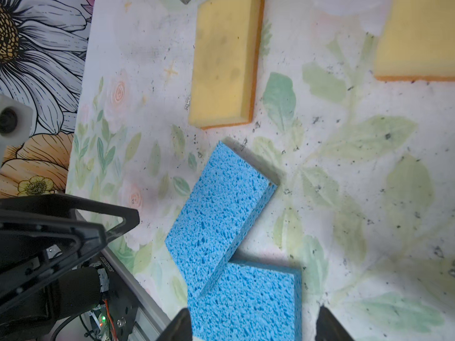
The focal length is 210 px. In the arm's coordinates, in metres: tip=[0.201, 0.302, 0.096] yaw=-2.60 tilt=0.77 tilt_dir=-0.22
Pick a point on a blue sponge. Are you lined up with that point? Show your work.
Blue sponge: pixel (231, 193)
Where the gripper would land if it went straight down: (314, 271)
Error right in the picture ≈ -0.068 m
Error up in the picture ≈ 0.058 m
Picture right, in the arm's axes = (cos(yaw), sin(yaw)) = (cos(-2.60), sin(-2.60)) = (-0.857, -0.516)
Picture up, in the arm's axes = (-sin(yaw), cos(yaw)) = (0.516, -0.857)
Move = error right × picture right + error up × picture up = -0.068 × (-0.857, -0.516) + 0.058 × (0.516, -0.857) = (0.088, -0.015) m
Target = tip + move = (0.201, 0.302) + (0.088, -0.015) = (0.289, 0.287) m
Length of the move = √(0.088² + (-0.015)²) = 0.089 m
Lined up (within 0.02 m)? 0.089 ≥ 0.02, so no
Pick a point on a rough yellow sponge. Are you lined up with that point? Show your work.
Rough yellow sponge: pixel (229, 20)
Where the gripper would land if it went straight down: (314, 271)
Error right in the picture ≈ -0.069 m
Error up in the picture ≈ 0.206 m
Picture right, in the arm's axes = (cos(yaw), sin(yaw)) = (cos(-2.60), sin(-2.60)) = (-0.857, -0.516)
Picture up, in the arm's axes = (-sin(yaw), cos(yaw)) = (0.516, -0.857)
Move = error right × picture right + error up × picture up = -0.069 × (-0.857, -0.516) + 0.206 × (0.516, -0.857) = (0.165, -0.141) m
Target = tip + move = (0.201, 0.302) + (0.165, -0.141) = (0.366, 0.161) m
Length of the move = √(0.165² + (-0.141)²) = 0.217 m
Lined up (within 0.02 m)? 0.217 ≥ 0.02, so no
